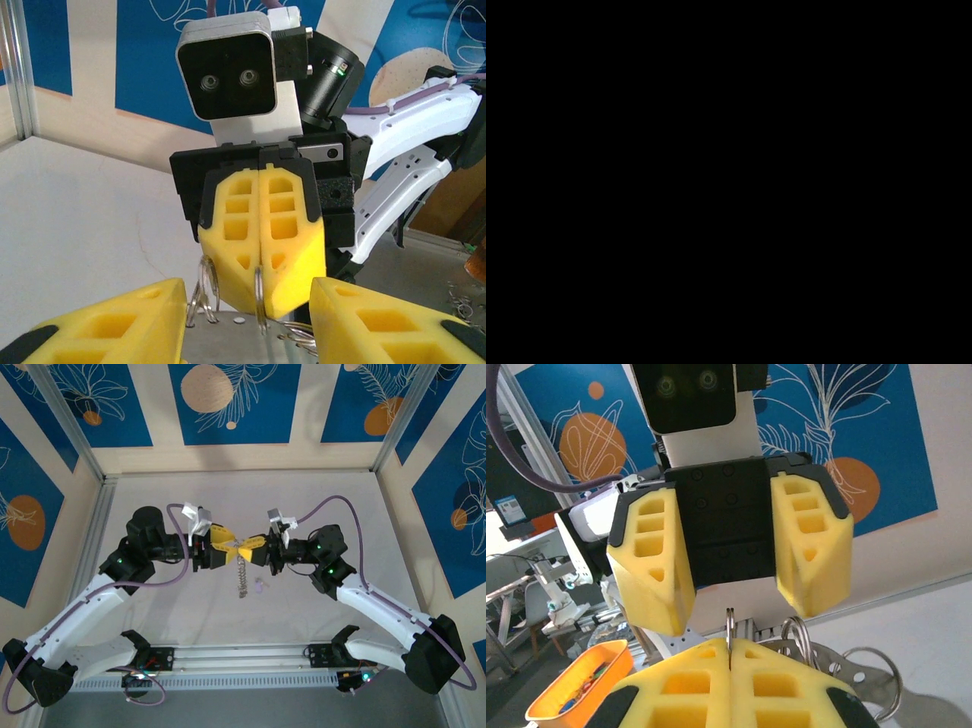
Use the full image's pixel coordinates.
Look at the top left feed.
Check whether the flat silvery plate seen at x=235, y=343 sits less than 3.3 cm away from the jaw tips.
yes

